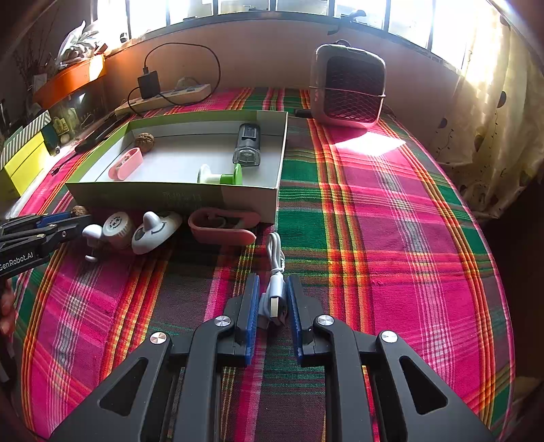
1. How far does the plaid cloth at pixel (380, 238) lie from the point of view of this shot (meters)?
It's roughly 0.154 m from the lens.
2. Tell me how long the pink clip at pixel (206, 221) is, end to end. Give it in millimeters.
Somewhere around 40 mm.
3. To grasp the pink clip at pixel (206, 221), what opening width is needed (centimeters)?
I'd estimate 2.5 cm.
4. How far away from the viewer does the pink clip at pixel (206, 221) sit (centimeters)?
14.3 cm from the camera.
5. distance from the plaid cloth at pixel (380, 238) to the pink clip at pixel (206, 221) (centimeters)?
Around 13.5 cm.
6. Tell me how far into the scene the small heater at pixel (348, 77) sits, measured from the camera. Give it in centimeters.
21.8 cm from the camera.
